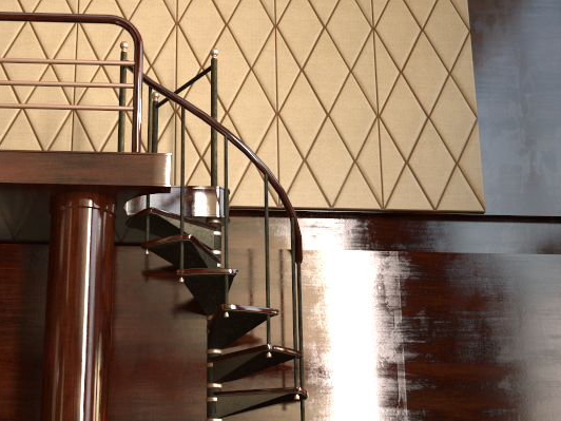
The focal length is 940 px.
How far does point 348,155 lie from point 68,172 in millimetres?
1933

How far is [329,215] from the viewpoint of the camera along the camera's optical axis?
18.2 ft

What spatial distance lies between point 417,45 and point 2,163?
2.81 m

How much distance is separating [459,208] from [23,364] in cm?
266

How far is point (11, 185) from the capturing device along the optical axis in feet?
13.8

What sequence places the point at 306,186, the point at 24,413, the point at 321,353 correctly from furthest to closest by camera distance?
the point at 306,186, the point at 321,353, the point at 24,413

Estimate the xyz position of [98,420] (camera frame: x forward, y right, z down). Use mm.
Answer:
(4026, -798, 923)

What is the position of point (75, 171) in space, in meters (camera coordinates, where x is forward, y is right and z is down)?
(4.23, -0.94, -0.18)

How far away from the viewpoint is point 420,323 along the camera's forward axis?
4.72 metres

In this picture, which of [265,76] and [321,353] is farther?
[265,76]

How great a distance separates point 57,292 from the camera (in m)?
4.16

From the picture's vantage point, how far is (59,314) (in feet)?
13.5

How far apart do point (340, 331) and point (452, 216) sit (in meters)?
1.34

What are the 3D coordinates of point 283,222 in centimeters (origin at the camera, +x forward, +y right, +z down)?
(550, 1, 7)

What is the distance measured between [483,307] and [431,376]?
45 centimetres

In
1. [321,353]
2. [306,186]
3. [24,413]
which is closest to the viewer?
[24,413]

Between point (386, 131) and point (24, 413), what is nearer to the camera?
point (24, 413)

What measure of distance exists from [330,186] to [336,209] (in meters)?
0.14

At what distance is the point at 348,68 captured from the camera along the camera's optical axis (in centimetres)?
579

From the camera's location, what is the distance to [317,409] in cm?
451

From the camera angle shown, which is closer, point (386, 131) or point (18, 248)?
point (18, 248)

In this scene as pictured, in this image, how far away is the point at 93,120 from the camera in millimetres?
5447

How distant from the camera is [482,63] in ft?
19.5
